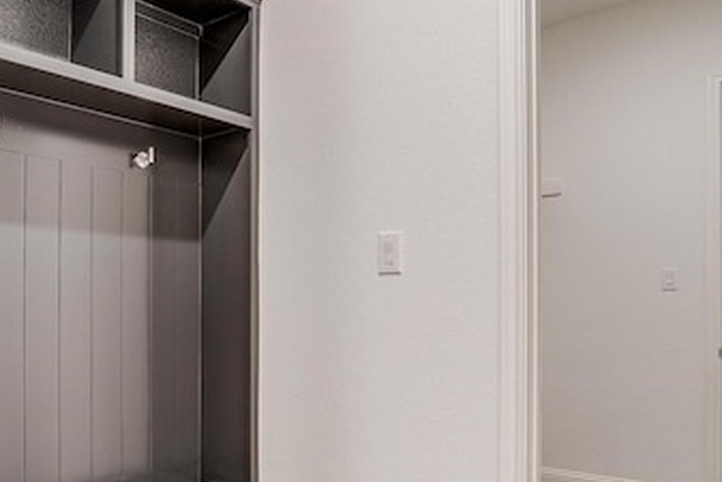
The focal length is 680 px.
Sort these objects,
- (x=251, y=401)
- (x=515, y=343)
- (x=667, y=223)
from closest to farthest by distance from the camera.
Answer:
1. (x=515, y=343)
2. (x=251, y=401)
3. (x=667, y=223)

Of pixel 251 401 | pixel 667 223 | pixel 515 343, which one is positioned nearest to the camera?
pixel 515 343

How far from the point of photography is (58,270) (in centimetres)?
188

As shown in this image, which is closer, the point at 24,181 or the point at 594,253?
the point at 24,181

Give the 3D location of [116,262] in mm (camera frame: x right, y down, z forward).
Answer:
(-766, 67, 2048)

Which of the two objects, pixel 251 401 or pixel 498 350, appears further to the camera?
pixel 251 401

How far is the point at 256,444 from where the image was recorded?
2156 mm

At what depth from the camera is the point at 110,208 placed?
80.4 inches

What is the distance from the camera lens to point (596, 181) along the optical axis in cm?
431

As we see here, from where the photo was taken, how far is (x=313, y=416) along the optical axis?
6.81 feet

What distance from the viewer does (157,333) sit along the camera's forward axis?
2.16m

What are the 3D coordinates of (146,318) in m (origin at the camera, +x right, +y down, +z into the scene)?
(-0.70, 0.25, 2.13)

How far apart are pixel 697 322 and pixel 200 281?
2.83 meters

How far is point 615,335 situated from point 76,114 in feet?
10.9

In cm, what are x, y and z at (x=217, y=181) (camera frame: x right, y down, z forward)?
(-50, -20, 231)

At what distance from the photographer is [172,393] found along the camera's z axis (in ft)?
7.17

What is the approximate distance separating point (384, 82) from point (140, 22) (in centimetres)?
86

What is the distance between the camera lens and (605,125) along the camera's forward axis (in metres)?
4.31

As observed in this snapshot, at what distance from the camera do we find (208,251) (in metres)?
2.31

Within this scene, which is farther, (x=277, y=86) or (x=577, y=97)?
(x=577, y=97)

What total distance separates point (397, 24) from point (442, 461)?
1.23 m

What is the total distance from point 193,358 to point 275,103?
0.90 metres

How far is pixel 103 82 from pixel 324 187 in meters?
0.71
